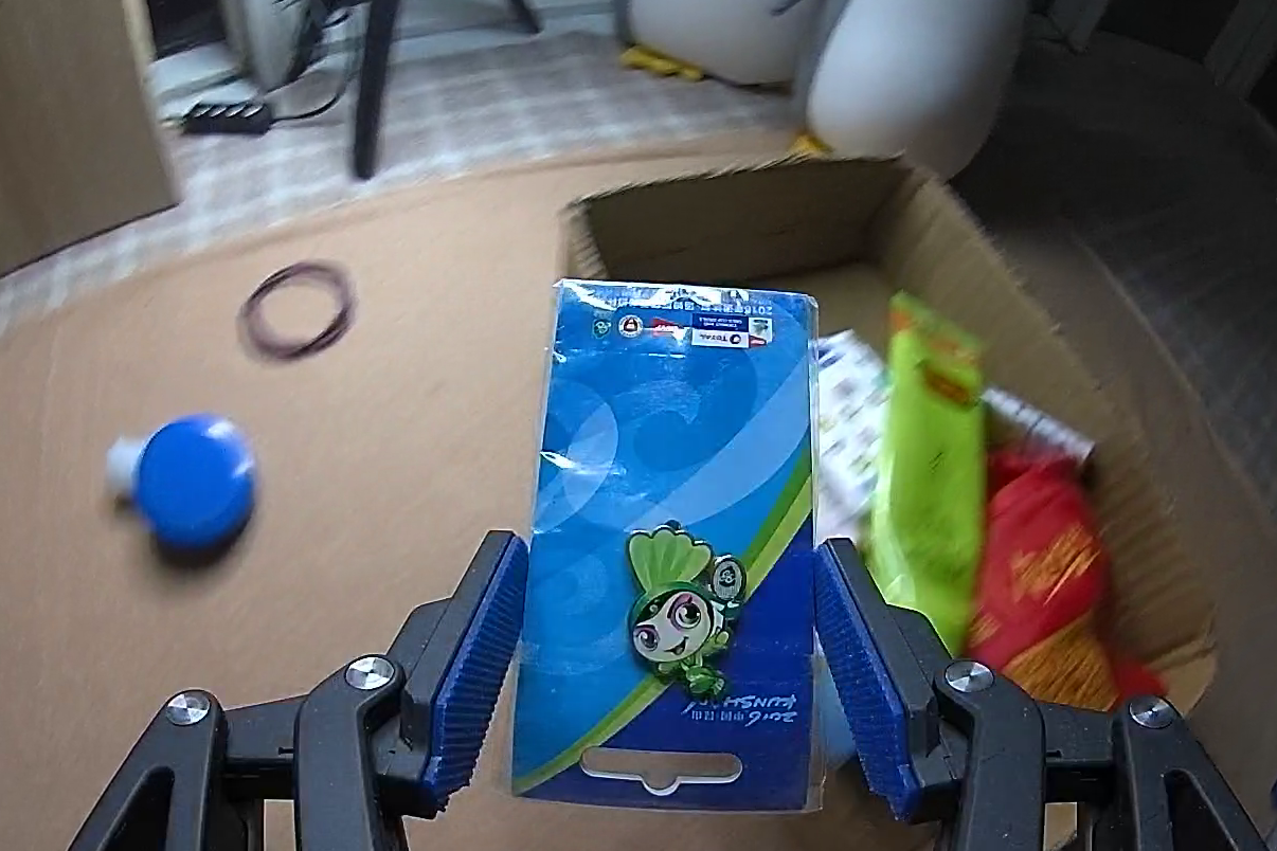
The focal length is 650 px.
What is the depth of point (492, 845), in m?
0.16
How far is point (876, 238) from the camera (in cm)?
30.4
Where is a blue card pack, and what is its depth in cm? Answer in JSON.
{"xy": [668, 591], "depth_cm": 10.9}
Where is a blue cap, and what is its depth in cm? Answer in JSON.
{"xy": [198, 463], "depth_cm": 18.5}
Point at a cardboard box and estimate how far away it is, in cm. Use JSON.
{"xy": [845, 233], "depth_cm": 29.9}
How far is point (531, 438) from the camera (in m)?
0.24
